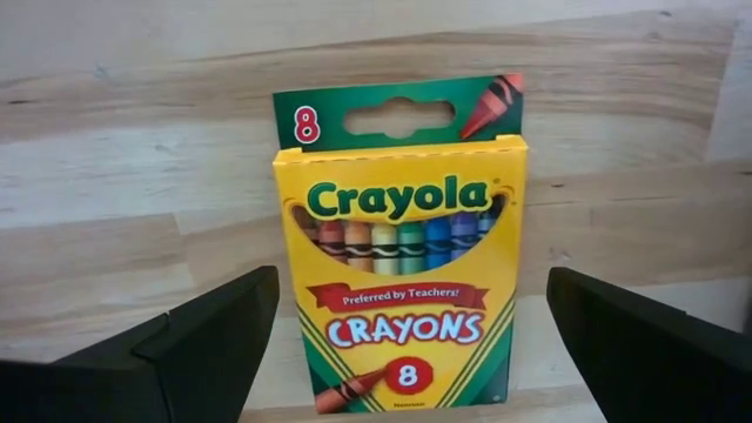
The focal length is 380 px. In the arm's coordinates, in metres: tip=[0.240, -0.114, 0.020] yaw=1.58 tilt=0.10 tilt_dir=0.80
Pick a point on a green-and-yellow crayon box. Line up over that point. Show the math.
Green-and-yellow crayon box: pixel (403, 206)
Where the gripper would land: (411, 271)
Offset right in the image ≈ -0.002 m
Offset up in the image ≈ 0.021 m
Image right, in the arm's axes = (cos(yaw), sin(yaw)) = (cos(1.58), sin(1.58)) = (-0.009, 1.000)
Image up, in the arm's axes = (-sin(yaw), cos(yaw)) = (-1.000, -0.009)
Move = offset right * image right + offset up * image up = -0.002 * (-0.009, 1.000) + 0.021 * (-1.000, -0.009) = (-0.021, -0.002) m
Goal = tip + move = (0.240, -0.114) + (-0.021, -0.002) = (0.219, -0.116) m
Distance to move = sqrt((-0.021)^2 + (-0.002)^2) = 0.021 m
Lined up to begin with (within 0.02 m)? 0.021 >= 0.02, so no
